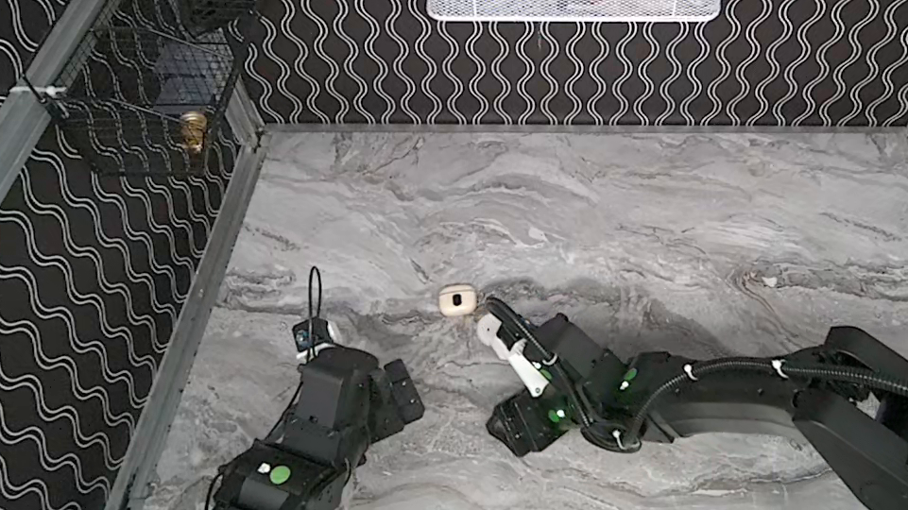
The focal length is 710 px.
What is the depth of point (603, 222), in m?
1.10
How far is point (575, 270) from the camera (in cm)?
104.6
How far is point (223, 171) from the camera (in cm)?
119.9
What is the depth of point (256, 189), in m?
1.15
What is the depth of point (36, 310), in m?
0.75
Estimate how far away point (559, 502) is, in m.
0.84
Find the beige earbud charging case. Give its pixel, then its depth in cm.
(454, 301), 99.2 cm
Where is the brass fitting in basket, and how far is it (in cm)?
(194, 122), 83.3 cm
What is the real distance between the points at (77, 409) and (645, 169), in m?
0.84
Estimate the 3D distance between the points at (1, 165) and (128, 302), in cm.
31.2
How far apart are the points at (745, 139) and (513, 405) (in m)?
0.67
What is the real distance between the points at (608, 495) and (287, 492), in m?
0.42
